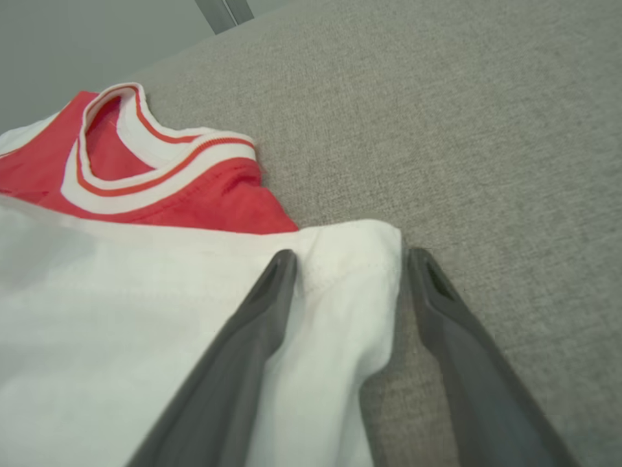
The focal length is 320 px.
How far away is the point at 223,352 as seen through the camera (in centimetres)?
7.1

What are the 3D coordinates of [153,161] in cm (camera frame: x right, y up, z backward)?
(-7.7, 3.5, -16.3)

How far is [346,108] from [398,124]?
27 mm

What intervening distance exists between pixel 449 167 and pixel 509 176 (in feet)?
0.064

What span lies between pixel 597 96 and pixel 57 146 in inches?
11.44

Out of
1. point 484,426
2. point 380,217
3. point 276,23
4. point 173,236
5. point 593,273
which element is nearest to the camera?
point 484,426

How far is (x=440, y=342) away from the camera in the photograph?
74 mm

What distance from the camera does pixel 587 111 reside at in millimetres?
103

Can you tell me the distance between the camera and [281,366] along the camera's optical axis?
0.088 m

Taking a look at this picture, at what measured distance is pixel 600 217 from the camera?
0.279 feet

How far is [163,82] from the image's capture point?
0.225 metres

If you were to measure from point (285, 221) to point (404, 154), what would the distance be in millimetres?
52

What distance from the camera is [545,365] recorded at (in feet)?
0.242

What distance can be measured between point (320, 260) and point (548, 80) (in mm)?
113

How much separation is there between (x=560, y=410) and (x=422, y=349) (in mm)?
34

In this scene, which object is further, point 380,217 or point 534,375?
point 380,217

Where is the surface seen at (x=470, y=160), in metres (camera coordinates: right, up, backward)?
(0.056, 0.026, -0.108)

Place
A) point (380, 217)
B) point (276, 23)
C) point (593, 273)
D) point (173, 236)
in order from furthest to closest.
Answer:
point (276, 23)
point (173, 236)
point (380, 217)
point (593, 273)

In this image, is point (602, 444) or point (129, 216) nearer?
point (602, 444)

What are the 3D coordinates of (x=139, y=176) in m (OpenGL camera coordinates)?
(-0.082, 0.028, -0.160)

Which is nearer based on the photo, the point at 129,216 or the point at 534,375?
the point at 534,375

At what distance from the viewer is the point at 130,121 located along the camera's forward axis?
0.196 m

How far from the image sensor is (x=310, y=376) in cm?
8.4
